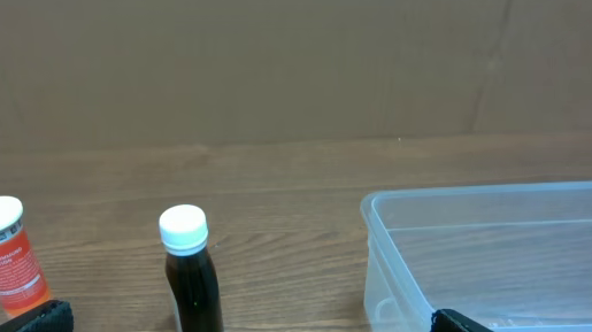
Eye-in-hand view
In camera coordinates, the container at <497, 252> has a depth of 306 mm.
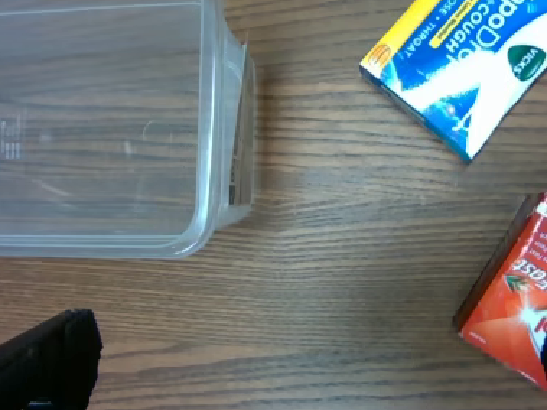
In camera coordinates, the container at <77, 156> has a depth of 318 mm.
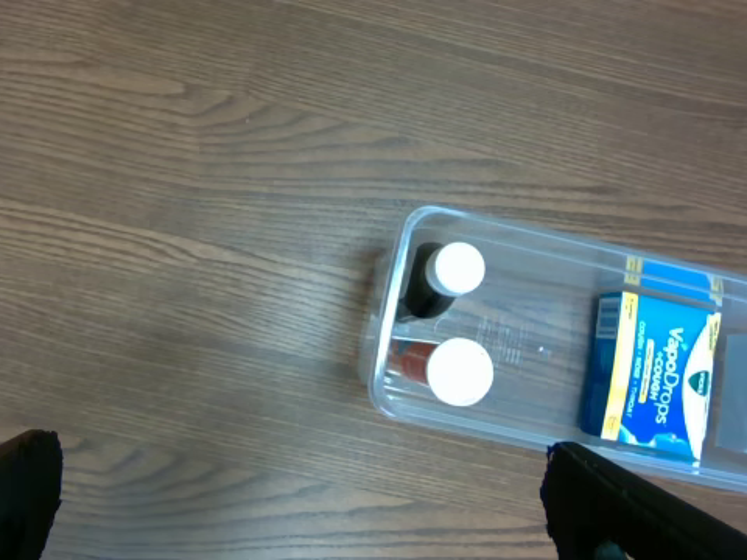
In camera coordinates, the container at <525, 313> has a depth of 409 mm.
